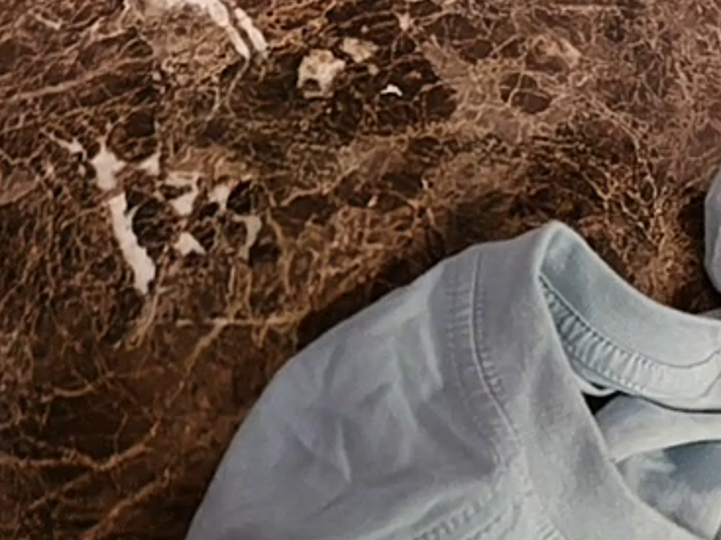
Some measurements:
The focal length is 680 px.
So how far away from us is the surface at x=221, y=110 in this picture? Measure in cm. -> Roughly 17.8 centimetres.
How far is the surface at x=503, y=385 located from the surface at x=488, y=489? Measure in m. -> 0.025 metres or so.
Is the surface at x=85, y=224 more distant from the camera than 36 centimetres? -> No.
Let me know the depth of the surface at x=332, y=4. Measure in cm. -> I'd estimate 19.4 centimetres.
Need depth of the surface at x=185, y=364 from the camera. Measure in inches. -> I'd say 6.5 inches.
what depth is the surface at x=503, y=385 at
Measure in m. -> Looks like 0.151 metres.
